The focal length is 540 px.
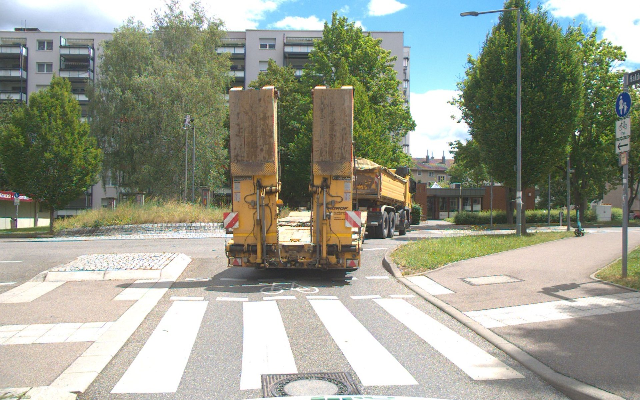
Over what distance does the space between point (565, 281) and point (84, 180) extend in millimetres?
36629

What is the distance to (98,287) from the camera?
9.09 metres

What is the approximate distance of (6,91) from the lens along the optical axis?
230 ft

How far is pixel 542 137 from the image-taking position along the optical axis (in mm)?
22883

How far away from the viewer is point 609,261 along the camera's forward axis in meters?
10.8

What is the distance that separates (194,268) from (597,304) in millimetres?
8118

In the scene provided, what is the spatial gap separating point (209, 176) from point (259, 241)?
38.0m

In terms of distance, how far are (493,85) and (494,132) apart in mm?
1832

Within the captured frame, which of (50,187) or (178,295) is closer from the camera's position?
(178,295)

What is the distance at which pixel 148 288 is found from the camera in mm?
9068

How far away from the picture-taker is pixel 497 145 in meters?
22.8

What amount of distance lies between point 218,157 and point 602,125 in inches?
1409

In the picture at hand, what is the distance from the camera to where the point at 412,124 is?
159 ft

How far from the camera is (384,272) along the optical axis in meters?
11.3

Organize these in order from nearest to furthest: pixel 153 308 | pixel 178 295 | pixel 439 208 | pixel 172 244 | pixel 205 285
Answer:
pixel 153 308 < pixel 178 295 < pixel 205 285 < pixel 172 244 < pixel 439 208

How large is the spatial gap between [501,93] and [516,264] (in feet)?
39.4

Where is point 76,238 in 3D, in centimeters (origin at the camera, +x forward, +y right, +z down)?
(2135, -988, 159)

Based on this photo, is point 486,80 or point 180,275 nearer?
point 180,275

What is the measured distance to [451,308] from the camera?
7.57 meters

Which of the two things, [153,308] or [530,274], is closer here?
[153,308]

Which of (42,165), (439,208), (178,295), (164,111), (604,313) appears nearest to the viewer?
(604,313)

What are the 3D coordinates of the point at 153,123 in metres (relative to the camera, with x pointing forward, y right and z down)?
(44.09, -14.07, -5.71)

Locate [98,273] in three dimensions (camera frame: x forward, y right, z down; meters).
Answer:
(10.00, -4.22, 1.35)
